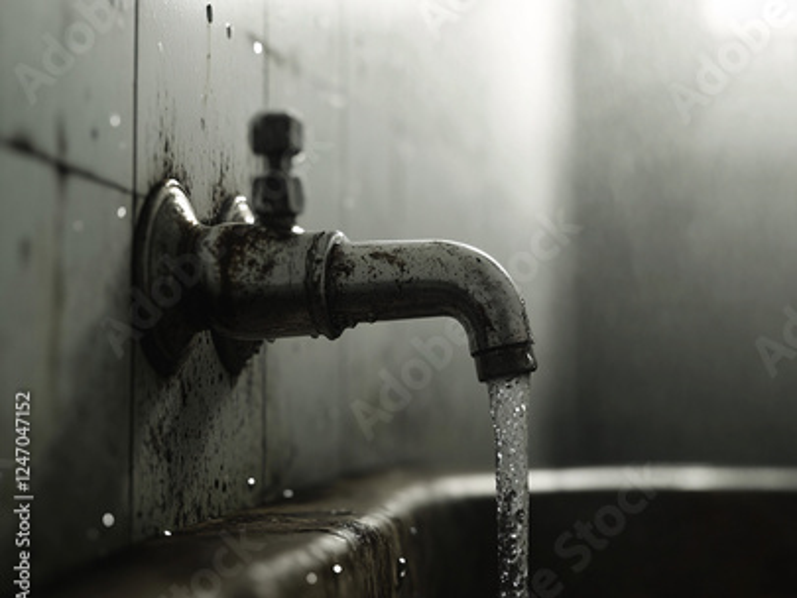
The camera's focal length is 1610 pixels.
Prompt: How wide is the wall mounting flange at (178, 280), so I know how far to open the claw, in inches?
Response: It measures about 2.5in.

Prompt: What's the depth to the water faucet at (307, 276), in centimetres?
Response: About 56.1cm.

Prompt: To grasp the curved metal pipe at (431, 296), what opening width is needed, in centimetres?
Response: Somewhere near 2.7cm.

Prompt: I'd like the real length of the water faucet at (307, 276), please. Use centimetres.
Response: Around 13.8cm, longest side.

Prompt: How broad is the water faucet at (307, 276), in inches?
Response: 2.9in, roughly.

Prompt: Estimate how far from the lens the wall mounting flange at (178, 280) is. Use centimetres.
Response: That's 56.4cm.

